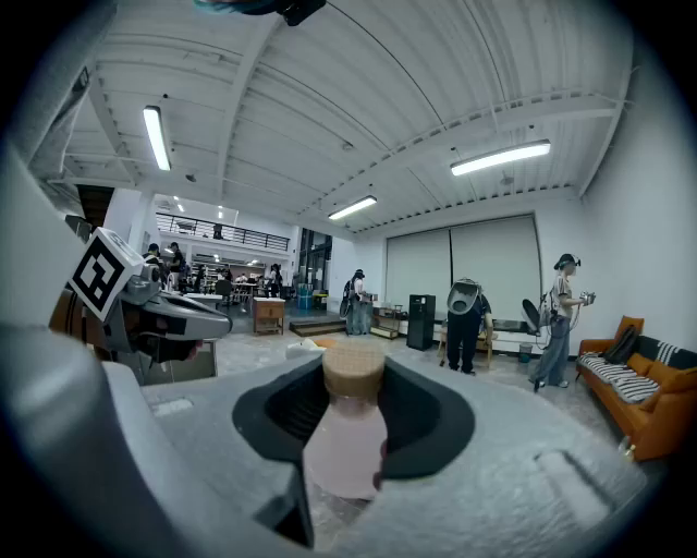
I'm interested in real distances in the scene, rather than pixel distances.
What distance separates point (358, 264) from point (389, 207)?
2.221m

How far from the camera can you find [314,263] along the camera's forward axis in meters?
6.022

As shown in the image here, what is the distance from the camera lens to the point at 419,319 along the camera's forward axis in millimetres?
2977

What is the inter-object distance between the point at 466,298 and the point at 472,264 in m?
1.960

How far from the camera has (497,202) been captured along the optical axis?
8.048ft

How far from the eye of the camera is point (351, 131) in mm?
1600

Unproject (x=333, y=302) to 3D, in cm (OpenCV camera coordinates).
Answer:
(-68.7, 103.2, 576.5)

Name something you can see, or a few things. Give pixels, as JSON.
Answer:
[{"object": "container", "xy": [347, 434]}, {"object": "tan cork-like cap", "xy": [354, 368]}]

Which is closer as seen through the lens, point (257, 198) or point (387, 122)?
point (387, 122)

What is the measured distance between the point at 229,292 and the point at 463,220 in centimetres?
596.3

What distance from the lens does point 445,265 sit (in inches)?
136.61

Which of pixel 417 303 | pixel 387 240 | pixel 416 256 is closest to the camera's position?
pixel 417 303

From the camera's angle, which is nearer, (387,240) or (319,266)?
(387,240)

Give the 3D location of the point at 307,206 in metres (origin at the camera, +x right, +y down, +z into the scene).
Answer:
(-1.047, -1.554, 3.545)

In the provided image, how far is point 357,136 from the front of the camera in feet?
5.501

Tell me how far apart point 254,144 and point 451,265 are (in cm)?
425.4

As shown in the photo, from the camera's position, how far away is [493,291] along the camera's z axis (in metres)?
2.626

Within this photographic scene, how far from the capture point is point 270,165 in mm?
2153
